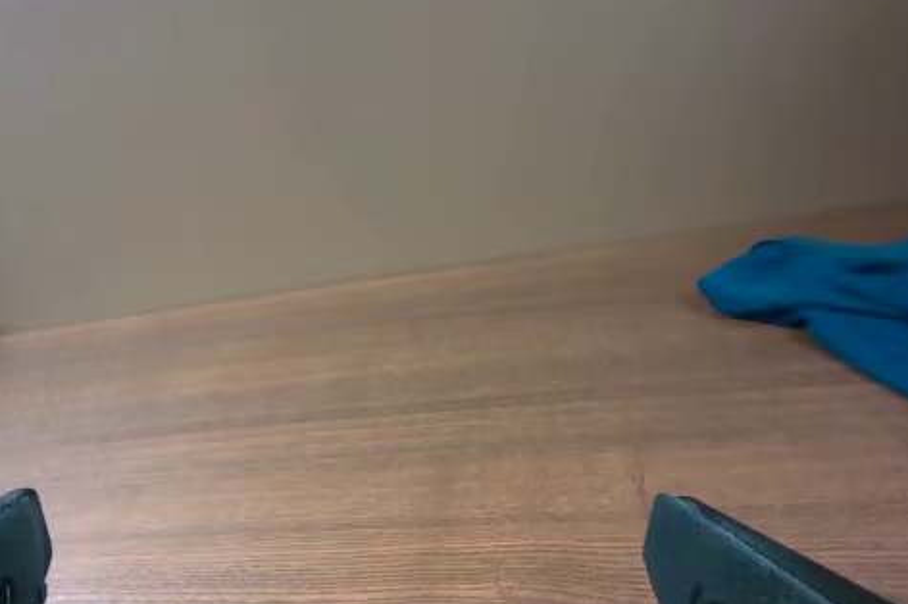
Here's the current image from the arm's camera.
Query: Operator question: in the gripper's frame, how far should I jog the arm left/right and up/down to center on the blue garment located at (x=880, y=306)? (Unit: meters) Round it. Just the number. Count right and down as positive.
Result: (0.33, 0.10)
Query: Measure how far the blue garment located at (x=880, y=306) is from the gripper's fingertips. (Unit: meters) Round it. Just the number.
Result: 0.45
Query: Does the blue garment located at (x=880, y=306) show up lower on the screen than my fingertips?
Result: no
